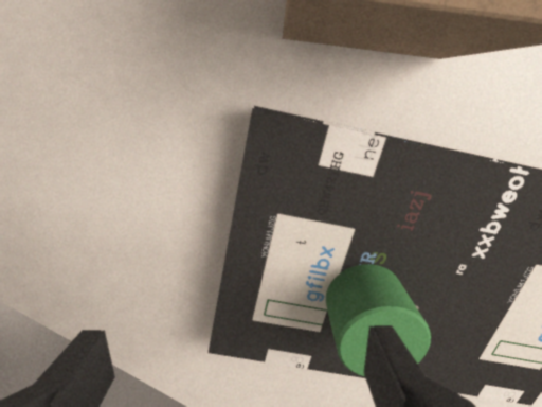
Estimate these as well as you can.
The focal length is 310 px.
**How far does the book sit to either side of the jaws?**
Right 7.7 cm

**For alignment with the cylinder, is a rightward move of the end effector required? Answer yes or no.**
Yes

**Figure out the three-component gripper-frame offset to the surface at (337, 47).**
Right 4.4 cm, up 10.9 cm and forward 7.4 cm

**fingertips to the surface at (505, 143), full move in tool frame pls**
Right 13.6 cm, up 6.4 cm and forward 7.4 cm

